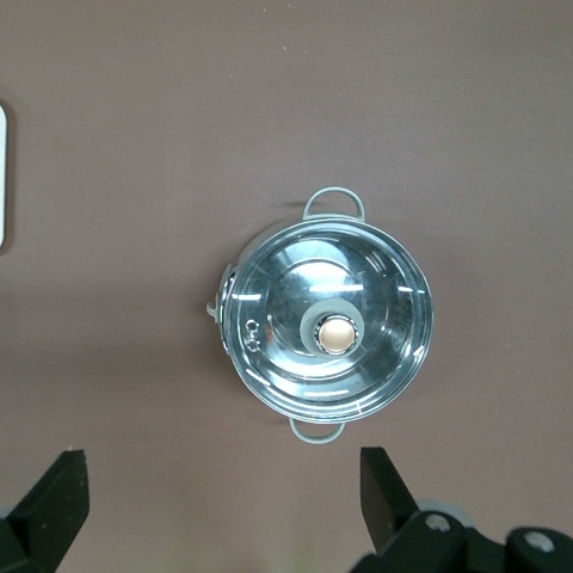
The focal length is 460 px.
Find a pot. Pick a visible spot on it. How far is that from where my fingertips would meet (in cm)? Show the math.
Where the fingertips would meet: at (224, 456), depth ≈ 16.4 cm
Pot: at (330, 316), depth ≈ 48.8 cm
Ahead = object depth − fingertip depth = 48.8 − 16.4 = 32.4 cm
Right of the fingertips ≈ 9.0 cm
Down from the fingertips ≈ -3.0 cm
Straight-line distance = √(ahead² + right² + down²) = √(32.4² + 9.0² + (-3.0)²) = 33.8 cm
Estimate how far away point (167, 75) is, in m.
0.62
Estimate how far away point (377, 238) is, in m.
0.53
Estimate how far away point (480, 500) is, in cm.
70.3
